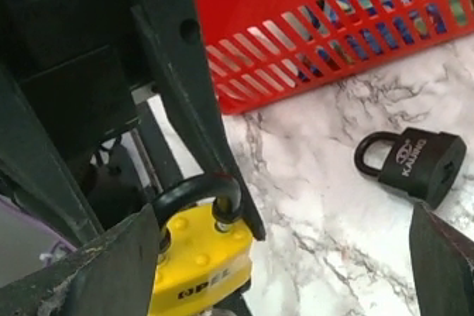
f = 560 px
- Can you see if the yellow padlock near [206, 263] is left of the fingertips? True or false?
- true
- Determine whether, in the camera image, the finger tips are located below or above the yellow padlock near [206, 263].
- above
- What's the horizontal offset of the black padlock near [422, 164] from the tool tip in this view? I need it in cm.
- right by 9.3 centimeters
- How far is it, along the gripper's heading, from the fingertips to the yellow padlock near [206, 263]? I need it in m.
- 0.014 meters
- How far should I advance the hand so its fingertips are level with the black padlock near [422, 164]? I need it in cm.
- 17.2 centimeters
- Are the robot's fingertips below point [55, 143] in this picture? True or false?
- true
